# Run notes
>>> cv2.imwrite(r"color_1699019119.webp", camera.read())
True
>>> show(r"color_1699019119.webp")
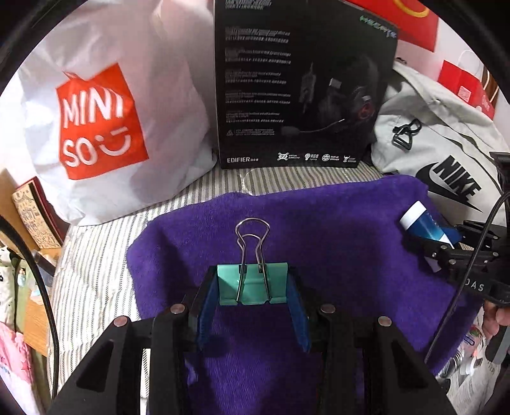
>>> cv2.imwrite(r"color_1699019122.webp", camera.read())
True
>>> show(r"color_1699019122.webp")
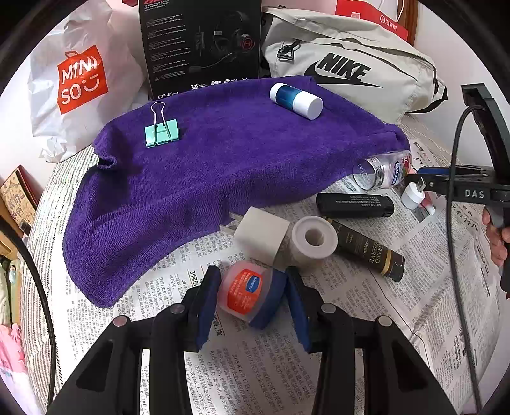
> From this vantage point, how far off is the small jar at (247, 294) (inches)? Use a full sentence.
The small jar at (247, 294) lies at roughly 3.9 inches from the camera.
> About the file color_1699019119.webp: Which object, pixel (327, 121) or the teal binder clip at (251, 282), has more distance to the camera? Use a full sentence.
Between pixel (327, 121) and the teal binder clip at (251, 282), the more distant from the lens is pixel (327, 121).
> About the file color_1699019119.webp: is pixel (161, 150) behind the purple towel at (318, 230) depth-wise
no
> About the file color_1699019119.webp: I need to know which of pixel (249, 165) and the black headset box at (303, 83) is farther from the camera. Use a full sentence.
Out of pixel (249, 165) and the black headset box at (303, 83), the one further from the camera is pixel (249, 165).
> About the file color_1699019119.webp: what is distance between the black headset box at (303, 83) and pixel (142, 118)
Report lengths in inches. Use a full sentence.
A straight line from the black headset box at (303, 83) to pixel (142, 118) would be 6.3 inches long.
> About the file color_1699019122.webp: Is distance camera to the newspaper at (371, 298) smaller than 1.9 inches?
no
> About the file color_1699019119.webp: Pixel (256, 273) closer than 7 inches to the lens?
yes
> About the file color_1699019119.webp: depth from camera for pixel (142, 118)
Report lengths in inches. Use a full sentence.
The estimated depth of pixel (142, 118) from the camera is 4.1 inches.
